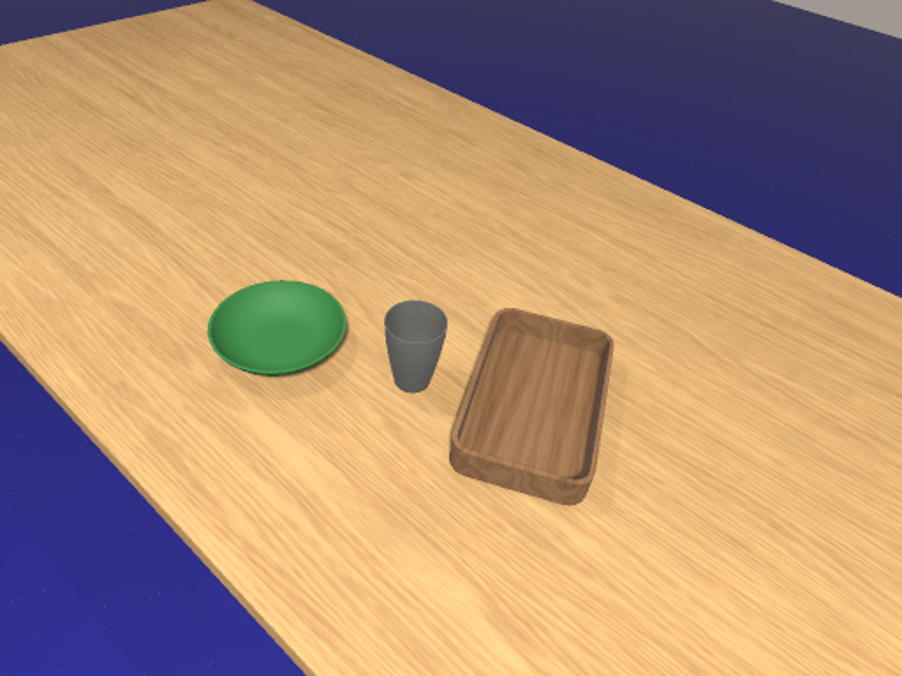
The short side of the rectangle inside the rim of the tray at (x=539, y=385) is 11.1 centimeters.
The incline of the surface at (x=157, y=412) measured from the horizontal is 0°.
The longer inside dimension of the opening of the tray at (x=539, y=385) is 18.0 centimeters.
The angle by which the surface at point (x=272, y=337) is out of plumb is 90°.
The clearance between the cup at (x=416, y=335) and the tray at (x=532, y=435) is 3.4 centimeters.
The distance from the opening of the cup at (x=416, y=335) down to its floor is 7.4 centimeters.
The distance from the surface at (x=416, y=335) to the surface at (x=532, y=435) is 14.1 centimeters.
